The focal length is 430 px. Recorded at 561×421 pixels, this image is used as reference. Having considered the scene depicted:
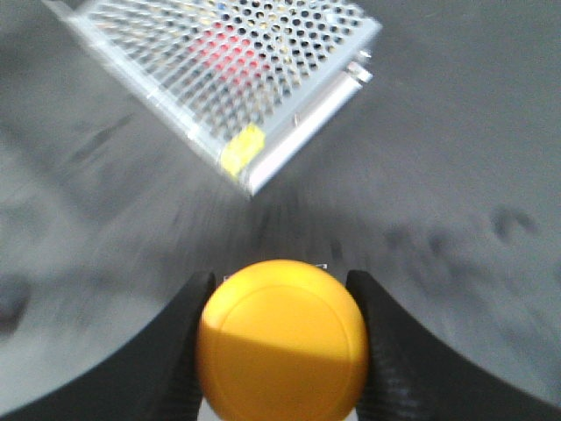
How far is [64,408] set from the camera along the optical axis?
0.061m

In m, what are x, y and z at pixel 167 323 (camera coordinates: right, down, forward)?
(-0.023, 0.026, 0.089)

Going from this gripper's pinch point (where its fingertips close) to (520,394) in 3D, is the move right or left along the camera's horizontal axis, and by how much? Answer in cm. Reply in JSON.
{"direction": "right", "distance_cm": 3.6}

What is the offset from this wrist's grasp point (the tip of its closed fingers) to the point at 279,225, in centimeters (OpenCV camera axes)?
(0.0, -1.3, 12.3)

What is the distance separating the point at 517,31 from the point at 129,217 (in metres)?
0.272

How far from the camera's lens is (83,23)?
9.22 inches

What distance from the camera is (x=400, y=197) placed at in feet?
0.821

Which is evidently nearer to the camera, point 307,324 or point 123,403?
point 123,403

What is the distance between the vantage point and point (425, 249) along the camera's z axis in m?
0.241

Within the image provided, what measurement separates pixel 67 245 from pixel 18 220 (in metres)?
0.032

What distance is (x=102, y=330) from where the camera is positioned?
0.741 feet

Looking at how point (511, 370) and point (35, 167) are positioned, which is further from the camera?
point (35, 167)

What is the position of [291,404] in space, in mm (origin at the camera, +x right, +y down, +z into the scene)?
(2, 41, 87)

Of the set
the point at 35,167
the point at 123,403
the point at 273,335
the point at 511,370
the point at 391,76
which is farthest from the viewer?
the point at 391,76

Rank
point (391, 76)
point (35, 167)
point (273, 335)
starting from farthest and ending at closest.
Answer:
point (391, 76) → point (35, 167) → point (273, 335)

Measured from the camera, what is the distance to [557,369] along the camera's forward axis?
0.734ft

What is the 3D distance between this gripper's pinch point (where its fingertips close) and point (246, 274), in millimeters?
25

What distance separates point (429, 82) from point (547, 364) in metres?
0.171

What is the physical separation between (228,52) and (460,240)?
6.47 inches

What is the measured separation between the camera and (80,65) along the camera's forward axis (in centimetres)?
27.3

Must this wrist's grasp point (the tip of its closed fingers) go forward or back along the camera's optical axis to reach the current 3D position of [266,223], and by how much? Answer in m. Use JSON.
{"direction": "forward", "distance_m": 0.123}

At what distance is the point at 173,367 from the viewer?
0.075 m

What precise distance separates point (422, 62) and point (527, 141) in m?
0.079

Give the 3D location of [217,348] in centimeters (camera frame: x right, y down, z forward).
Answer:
(-1.2, 3.1, 8.8)

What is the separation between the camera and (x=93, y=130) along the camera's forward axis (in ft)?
0.854

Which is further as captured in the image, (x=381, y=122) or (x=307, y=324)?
(x=381, y=122)

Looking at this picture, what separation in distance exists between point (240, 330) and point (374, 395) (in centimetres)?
3.1
